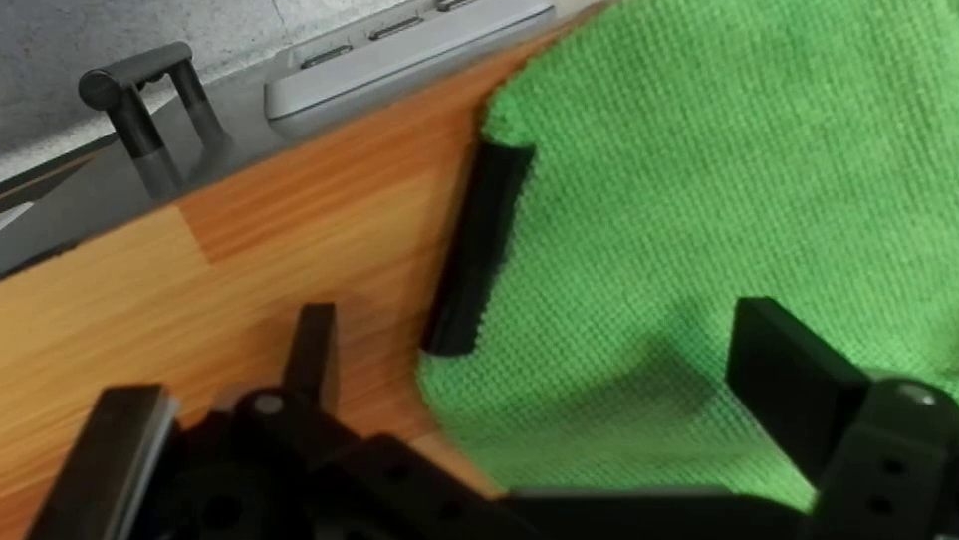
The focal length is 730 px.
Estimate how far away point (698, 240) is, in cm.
16.7
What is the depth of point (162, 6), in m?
0.684
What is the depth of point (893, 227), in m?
0.160
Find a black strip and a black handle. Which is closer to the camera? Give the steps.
Black strip: at (475, 257), depth ≈ 16.7 cm
Black handle: at (134, 107), depth ≈ 31.3 cm
Comparison: 16.7 < 31.3
Closer to the camera: black strip
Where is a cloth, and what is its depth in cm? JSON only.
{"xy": [674, 187], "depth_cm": 16.3}
